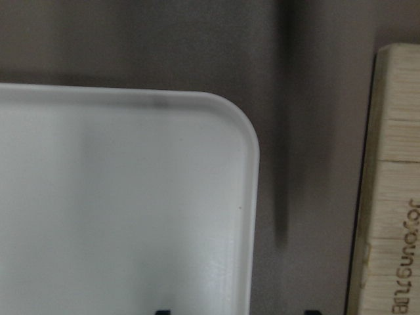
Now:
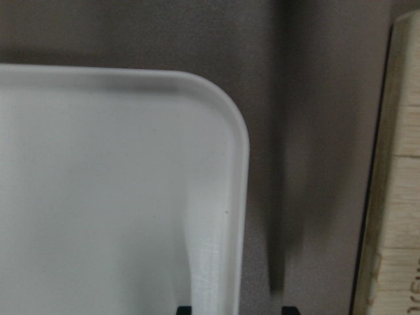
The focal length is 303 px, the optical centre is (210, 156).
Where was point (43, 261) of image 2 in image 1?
[85, 249]
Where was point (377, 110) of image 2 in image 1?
[365, 123]
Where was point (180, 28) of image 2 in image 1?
[203, 57]
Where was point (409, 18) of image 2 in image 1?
[388, 49]
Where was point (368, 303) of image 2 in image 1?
[361, 286]
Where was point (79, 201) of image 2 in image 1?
[117, 198]
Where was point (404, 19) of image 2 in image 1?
[384, 50]
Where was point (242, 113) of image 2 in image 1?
[253, 125]
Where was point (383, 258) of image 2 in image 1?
[372, 247]
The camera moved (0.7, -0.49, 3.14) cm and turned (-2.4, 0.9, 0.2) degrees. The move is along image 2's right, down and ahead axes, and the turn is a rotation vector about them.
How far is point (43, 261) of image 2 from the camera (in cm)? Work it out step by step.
Same point in image 1: (85, 249)
Lens distortion: small
Corrected for the turn = (85, 249) rotated by (2.4, -0.9, -0.2) degrees = (81, 236)
Disparity in x = 81 - 43 = 38 px
Pixels from centre = 81 - 210 = -129 px
Depth = (focal length × move right - pixels from centre × move ahead) / disparity = (303 × 0.7 - (-129) × 3.14) / 38 = (212.1 - (-405.06)) / 38 = 617.16 / 38 = 16.2 cm
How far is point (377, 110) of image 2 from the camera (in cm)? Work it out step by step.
Same point in image 1: (365, 123)
Lens distortion: small
Corrected for the turn = (365, 123) rotated by (2.4, -0.9, -0.2) degrees = (360, 110)
Disparity in x = 360 - 377 = -17 px
Pixels from centre = 360 - 210 = 150 px
Depth = (focal length × move right - pixels from centre × move ahead) / disparity = (303 × 0.7 - 150 × 3.14) / (-17) = (212.1 - 471) / (-17) = -258.9 / (-17) = 15.2 cm
